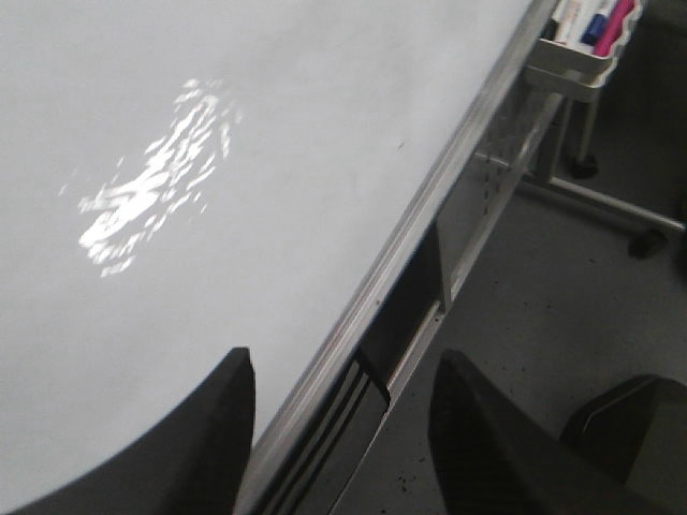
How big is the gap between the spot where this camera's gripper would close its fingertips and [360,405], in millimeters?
420

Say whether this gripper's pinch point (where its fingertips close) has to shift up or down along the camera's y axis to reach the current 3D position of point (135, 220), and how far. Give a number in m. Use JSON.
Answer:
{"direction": "up", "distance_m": 0.040}

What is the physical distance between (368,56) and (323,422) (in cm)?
29.0

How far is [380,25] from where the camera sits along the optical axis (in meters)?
0.310

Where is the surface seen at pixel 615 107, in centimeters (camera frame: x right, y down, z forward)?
(66.1, -31.3, 130.2)

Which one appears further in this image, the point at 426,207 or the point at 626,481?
the point at 626,481

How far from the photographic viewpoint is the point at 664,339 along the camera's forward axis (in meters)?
1.057

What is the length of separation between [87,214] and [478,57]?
0.847 ft

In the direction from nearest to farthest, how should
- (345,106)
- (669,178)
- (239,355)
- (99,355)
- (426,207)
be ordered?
(239,355) → (99,355) → (345,106) → (426,207) → (669,178)

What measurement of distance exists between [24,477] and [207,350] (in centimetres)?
8.9

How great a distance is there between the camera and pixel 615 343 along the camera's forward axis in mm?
1070

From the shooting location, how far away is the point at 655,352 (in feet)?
3.442

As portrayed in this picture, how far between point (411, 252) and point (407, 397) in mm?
842

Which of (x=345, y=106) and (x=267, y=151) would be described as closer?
(x=267, y=151)

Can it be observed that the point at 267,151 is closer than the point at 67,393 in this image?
No

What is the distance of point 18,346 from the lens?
22.0 cm

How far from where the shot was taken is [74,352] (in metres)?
0.231

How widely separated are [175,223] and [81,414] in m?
0.092

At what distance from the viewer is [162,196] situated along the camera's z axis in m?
0.248

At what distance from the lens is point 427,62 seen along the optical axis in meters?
0.330

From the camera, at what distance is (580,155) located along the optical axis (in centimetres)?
122.0

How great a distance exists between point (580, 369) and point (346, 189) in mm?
935

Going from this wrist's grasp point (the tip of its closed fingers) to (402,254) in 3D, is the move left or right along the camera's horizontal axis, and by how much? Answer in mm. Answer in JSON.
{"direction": "right", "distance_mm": 35}

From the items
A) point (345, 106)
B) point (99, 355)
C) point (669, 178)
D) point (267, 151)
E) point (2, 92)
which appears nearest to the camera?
point (2, 92)

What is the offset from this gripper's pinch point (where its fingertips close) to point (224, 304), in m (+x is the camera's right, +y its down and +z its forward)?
(-0.059, 0.001, 0.148)

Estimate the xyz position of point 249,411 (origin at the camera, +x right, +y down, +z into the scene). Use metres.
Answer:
(-0.019, 0.035, 0.107)

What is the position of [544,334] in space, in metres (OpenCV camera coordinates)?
(0.416, 0.204, 1.103)
